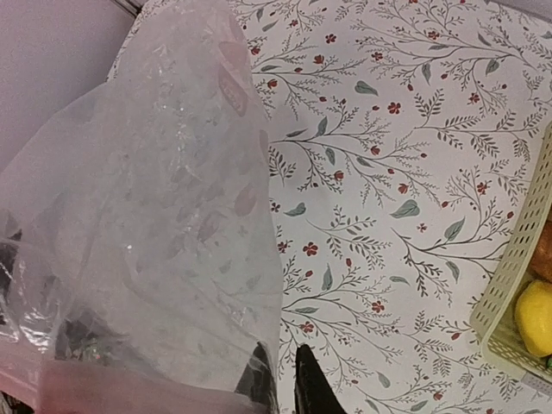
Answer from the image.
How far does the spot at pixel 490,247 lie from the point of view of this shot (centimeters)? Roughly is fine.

Maybe 27 centimeters.

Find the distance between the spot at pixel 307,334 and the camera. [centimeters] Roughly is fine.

33 centimeters or so.

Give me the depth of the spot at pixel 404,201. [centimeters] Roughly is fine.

Somewhere near 31 centimeters.

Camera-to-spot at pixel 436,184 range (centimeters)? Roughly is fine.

About 30 centimeters from the camera.

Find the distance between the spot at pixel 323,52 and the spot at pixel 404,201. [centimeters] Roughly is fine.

Looks like 23 centimeters.

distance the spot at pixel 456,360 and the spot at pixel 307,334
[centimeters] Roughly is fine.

19 centimeters or so.

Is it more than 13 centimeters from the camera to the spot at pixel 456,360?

yes

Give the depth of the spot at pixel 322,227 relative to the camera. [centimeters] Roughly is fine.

Close to 34 centimeters.

